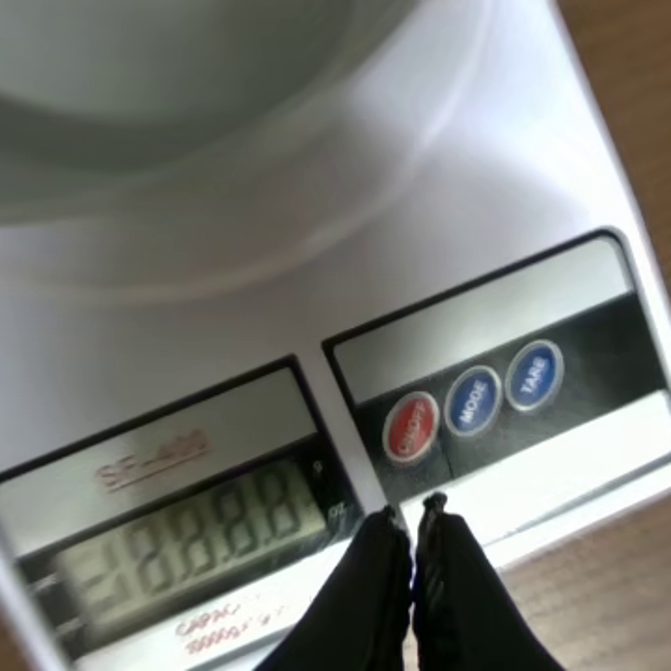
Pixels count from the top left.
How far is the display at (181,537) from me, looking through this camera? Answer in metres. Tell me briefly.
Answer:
The display at (181,537) has a depth from the camera of 0.123 meters.
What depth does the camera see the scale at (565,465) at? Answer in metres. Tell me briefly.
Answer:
The camera sees the scale at (565,465) at a depth of 0.134 meters.
